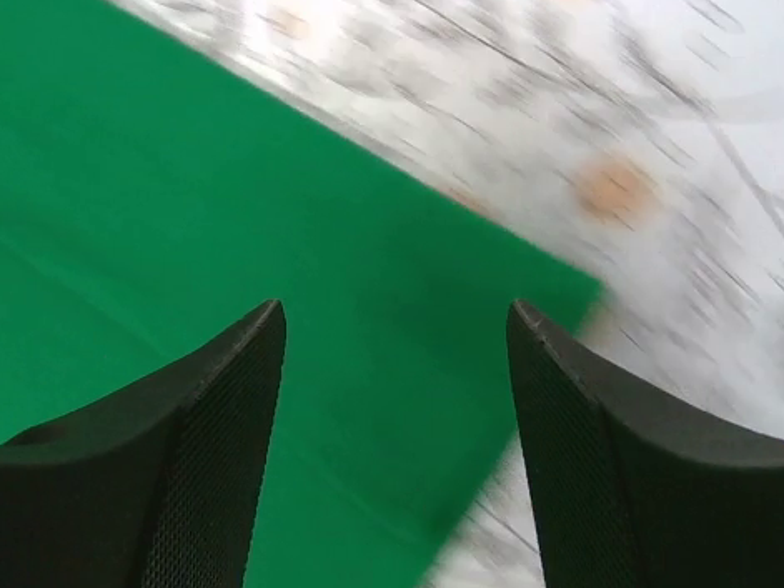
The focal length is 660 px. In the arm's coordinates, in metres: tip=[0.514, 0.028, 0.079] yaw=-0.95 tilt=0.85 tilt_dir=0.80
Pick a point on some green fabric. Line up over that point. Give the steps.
Green fabric: pixel (87, 195)
Going straight down, the gripper lands at: (433, 285)
Error right in the picture ≈ -0.122 m
Error up in the picture ≈ 0.028 m
Picture right, in the arm's axes = (cos(yaw), sin(yaw)) = (cos(-0.95), sin(-0.95)) = (0.582, -0.813)
Picture up, in the arm's axes = (-sin(yaw), cos(yaw)) = (0.813, 0.582)
Move = error right · picture right + error up · picture up = -0.122 · (0.582, -0.813) + 0.028 · (0.813, 0.582) = (-0.048, 0.115) m
Goal = tip + move = (0.514, 0.028) + (-0.048, 0.115) = (0.466, 0.143) m
Length of the move = √((-0.048)² + 0.115²) = 0.125 m
Lined up to begin with (within 0.02 m)? 0.125 ≥ 0.02, so no
